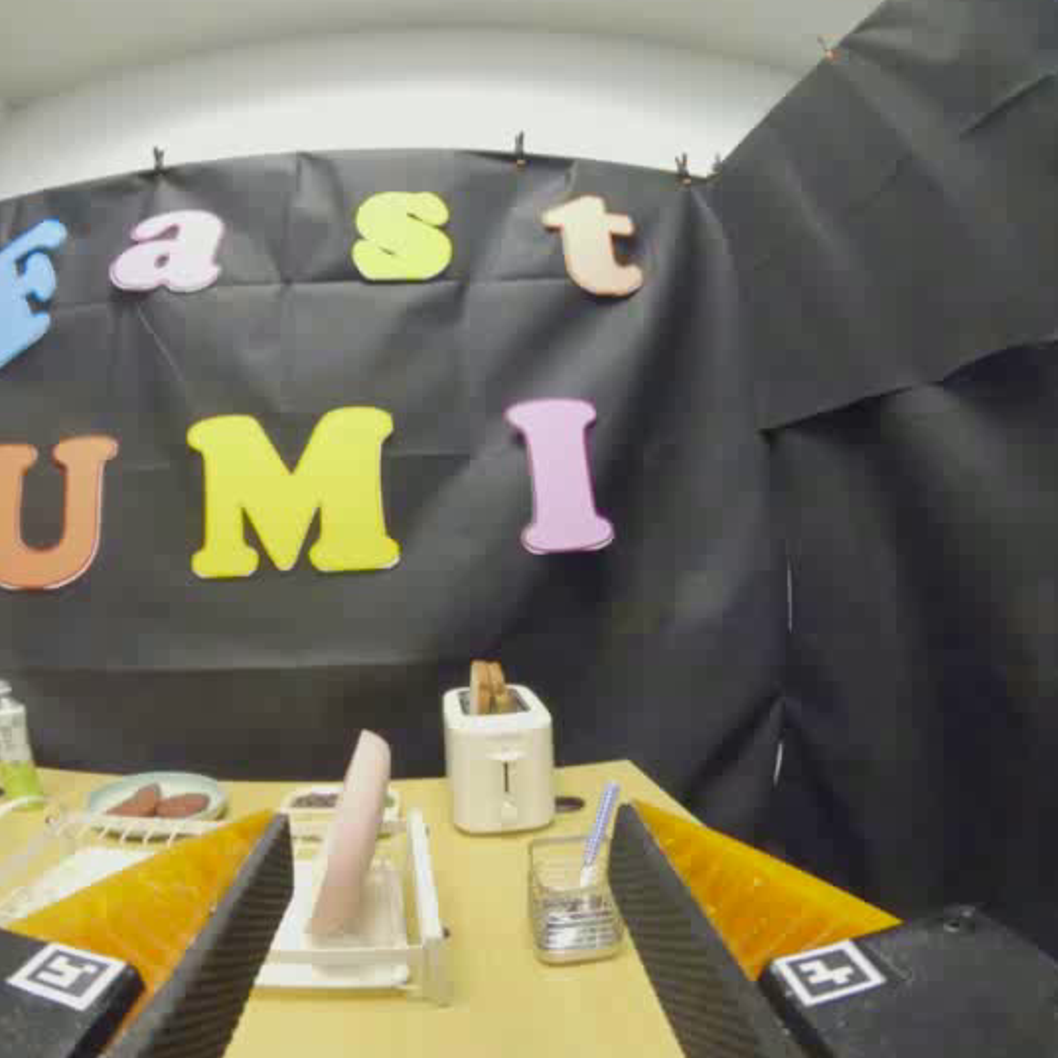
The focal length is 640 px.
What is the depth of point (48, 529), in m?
0.961
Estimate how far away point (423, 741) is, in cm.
103.7
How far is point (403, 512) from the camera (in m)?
1.051
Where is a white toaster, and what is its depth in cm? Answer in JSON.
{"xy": [498, 756], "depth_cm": 70.7}
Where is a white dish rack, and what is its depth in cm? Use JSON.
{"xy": [366, 950], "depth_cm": 35.7}
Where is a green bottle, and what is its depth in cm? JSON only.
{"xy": [12, 743], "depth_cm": 69.1}
